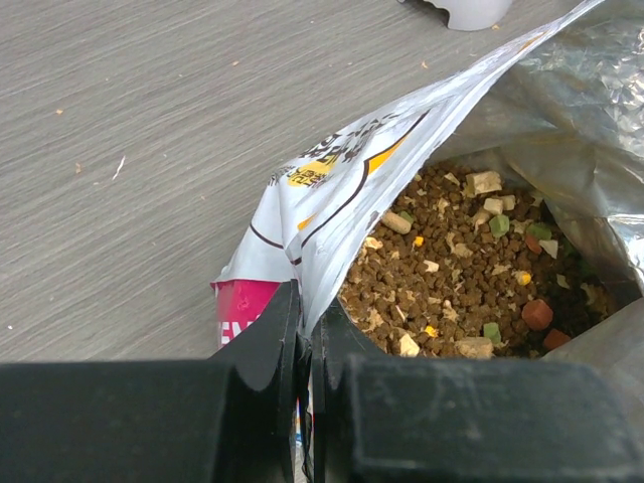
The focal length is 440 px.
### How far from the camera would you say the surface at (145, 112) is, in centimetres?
41.1 cm

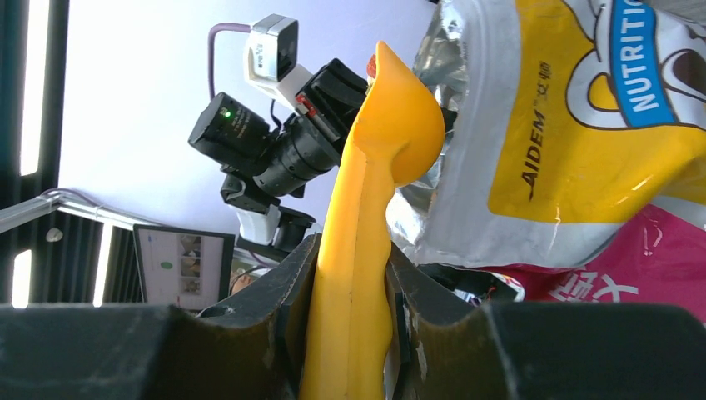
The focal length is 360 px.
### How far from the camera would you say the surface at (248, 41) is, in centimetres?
28.3 cm

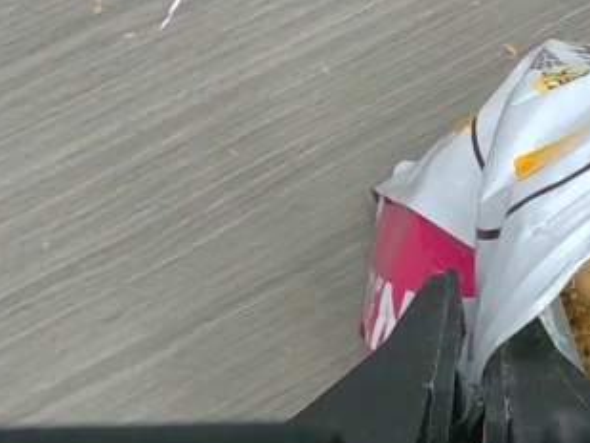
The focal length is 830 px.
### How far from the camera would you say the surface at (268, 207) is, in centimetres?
40.0 cm

